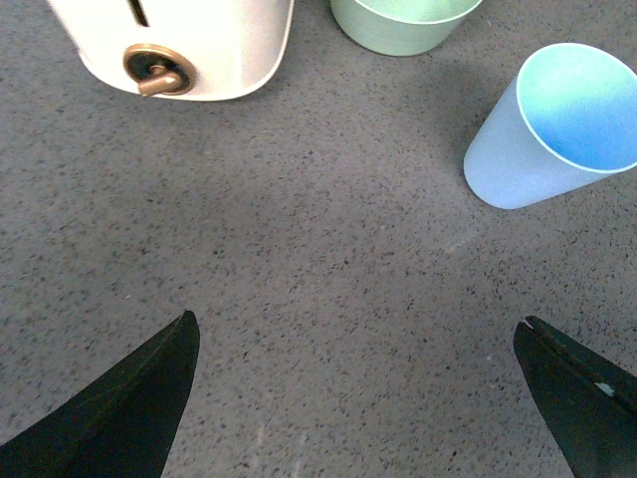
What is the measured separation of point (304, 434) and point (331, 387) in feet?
0.095

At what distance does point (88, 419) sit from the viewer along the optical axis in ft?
0.211

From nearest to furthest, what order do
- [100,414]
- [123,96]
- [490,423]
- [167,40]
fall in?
[100,414] < [167,40] < [490,423] < [123,96]

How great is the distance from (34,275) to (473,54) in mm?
341

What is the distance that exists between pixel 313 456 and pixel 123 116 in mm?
240

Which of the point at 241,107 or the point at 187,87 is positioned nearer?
the point at 187,87

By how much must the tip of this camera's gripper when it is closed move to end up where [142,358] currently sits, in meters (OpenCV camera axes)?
(-0.044, 0.002, -0.022)

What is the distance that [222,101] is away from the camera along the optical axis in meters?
0.271

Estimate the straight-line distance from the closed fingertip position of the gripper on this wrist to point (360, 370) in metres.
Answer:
0.140

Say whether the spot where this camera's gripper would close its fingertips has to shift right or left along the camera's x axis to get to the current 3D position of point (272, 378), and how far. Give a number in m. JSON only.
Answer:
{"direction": "left", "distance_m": 0.035}

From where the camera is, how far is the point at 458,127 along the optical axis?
0.947 feet

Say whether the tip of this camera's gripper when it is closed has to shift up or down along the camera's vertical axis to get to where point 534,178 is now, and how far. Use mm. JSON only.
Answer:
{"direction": "up", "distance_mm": 57}

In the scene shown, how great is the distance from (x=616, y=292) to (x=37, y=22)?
0.437 metres

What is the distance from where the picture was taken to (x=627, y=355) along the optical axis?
253mm

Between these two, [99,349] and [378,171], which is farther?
[378,171]

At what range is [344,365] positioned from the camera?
0.756ft

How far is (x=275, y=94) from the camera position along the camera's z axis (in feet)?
0.913

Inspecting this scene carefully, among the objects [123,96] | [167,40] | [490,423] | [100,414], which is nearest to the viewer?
[100,414]

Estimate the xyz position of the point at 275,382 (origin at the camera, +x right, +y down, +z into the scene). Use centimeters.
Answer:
(-2.4, 7.8, 22.3)

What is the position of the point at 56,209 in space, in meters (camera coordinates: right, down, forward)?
(-0.158, -0.021, 0.237)

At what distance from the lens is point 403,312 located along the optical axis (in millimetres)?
244

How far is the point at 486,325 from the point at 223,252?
0.555 feet

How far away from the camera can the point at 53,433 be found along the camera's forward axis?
2.42 inches

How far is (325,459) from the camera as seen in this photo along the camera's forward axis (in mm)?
215

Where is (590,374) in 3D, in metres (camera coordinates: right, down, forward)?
(0.053, 0.025, 0.077)

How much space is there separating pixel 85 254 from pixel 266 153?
126 mm

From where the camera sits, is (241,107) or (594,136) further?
(241,107)
